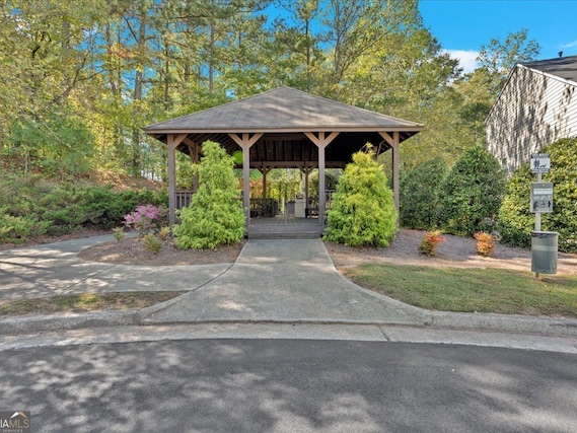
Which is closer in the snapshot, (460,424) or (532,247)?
(460,424)

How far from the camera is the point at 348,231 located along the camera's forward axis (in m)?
7.16

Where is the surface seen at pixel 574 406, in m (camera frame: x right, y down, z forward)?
(1.92, 1.27, 2.06)

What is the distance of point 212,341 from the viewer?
303 centimetres

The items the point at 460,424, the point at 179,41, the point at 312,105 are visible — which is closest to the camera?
the point at 460,424

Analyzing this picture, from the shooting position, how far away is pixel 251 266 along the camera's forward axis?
18.4 ft

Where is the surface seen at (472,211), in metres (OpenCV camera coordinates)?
(5.38, -0.15, 9.00)

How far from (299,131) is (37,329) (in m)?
6.61

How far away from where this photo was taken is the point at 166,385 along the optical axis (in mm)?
2274

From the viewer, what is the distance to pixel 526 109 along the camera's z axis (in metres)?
14.6

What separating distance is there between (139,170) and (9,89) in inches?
624

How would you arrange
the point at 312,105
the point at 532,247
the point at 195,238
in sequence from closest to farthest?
the point at 532,247, the point at 195,238, the point at 312,105

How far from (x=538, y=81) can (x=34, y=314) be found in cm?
1852

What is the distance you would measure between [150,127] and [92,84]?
12112 mm

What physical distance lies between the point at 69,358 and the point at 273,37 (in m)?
18.6

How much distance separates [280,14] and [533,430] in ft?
66.0

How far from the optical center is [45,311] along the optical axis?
11.6 feet

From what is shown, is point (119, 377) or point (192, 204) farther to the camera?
point (192, 204)

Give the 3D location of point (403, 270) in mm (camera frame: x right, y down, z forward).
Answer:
(1982, 930, 5321)

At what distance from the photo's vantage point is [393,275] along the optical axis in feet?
16.2

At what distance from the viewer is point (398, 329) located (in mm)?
3362

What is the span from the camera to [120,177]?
1893cm

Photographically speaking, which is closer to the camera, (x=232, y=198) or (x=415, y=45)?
(x=232, y=198)
